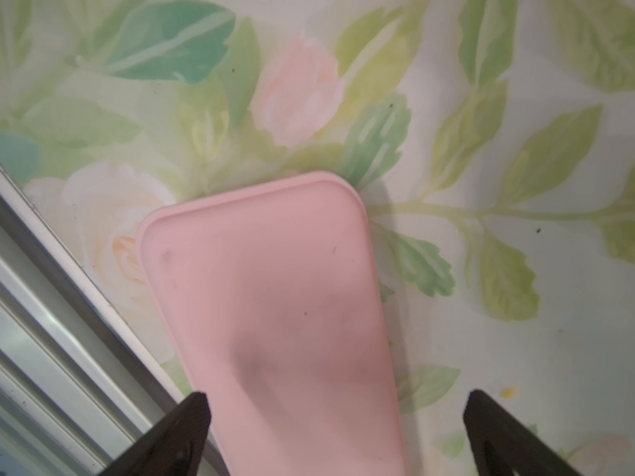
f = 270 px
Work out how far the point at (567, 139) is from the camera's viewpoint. Roughly 109 mm
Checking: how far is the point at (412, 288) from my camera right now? Roughly 130 mm
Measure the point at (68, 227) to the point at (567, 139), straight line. Roughly 225 mm
